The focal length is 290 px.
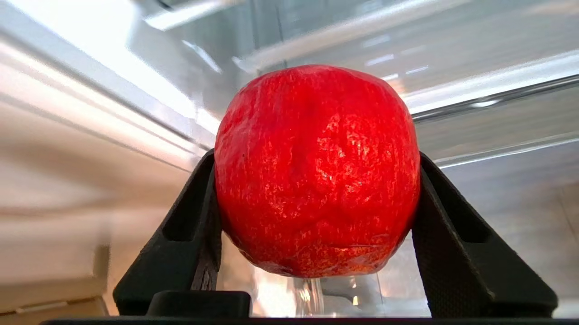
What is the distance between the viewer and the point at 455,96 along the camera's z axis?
27.5 cm

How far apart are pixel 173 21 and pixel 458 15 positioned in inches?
9.52

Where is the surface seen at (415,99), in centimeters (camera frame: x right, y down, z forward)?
(12.3, -6.1, 28.4)

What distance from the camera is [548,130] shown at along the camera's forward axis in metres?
0.288

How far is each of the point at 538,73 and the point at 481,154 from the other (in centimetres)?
8.6

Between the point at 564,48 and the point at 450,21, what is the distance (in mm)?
99

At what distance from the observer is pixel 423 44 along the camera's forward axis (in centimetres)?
27.0

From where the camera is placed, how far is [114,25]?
0.185m

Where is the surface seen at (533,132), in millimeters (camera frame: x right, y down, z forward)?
(245, -31, 292)

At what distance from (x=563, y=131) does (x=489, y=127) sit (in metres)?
0.064

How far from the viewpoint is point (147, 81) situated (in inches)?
8.86

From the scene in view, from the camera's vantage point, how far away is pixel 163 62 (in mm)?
224

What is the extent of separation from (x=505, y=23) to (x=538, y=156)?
140 mm

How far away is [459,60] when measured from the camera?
0.270 metres

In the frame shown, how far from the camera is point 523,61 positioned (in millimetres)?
260

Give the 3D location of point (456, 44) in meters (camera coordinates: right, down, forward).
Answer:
(0.153, -0.108, 0.267)

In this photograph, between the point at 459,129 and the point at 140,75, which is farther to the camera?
the point at 459,129

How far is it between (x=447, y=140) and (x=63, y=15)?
0.337 meters

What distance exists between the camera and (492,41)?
0.263 m
